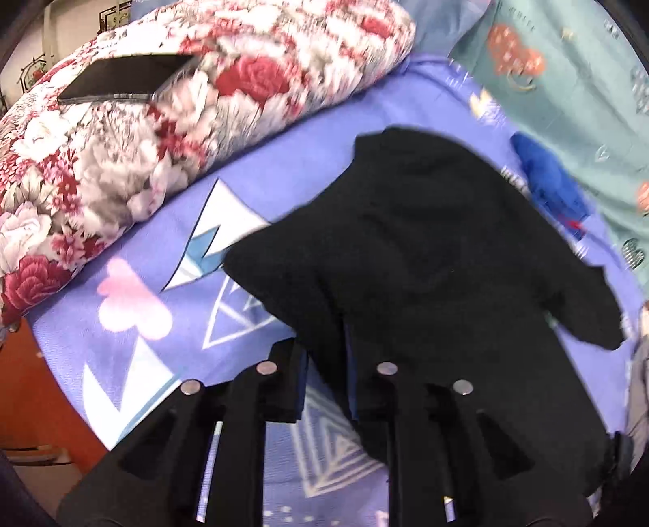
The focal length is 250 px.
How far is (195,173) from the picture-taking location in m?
0.192

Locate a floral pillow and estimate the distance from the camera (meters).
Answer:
[162,122], 0.139 meters

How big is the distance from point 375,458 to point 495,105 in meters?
0.676

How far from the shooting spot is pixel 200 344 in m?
0.141

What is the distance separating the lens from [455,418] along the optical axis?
55 millimetres

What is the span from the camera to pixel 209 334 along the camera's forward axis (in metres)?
0.147

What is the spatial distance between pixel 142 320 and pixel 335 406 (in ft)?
0.464

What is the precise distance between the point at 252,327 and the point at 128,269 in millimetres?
113

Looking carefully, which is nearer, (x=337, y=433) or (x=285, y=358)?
(x=285, y=358)

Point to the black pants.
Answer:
(426, 251)

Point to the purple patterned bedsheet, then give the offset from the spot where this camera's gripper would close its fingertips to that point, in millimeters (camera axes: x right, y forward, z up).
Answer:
(284, 170), offset (-39, 105, 121)

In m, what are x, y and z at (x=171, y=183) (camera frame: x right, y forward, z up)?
(-0.128, 0.174, 0.063)

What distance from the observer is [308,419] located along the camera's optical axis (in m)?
0.127

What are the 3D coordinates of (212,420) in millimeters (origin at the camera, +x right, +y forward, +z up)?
(-38, 65, -55)

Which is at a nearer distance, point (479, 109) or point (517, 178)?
point (517, 178)

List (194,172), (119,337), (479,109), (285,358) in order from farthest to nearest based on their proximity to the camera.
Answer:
1. (479,109)
2. (194,172)
3. (119,337)
4. (285,358)

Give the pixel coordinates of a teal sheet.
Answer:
[588, 101]

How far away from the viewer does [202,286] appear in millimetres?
165

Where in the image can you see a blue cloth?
(548,183)

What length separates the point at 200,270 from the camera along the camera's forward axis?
0.565 feet

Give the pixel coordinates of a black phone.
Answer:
(122, 77)

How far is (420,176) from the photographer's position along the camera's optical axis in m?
0.214

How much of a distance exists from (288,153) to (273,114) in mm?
46
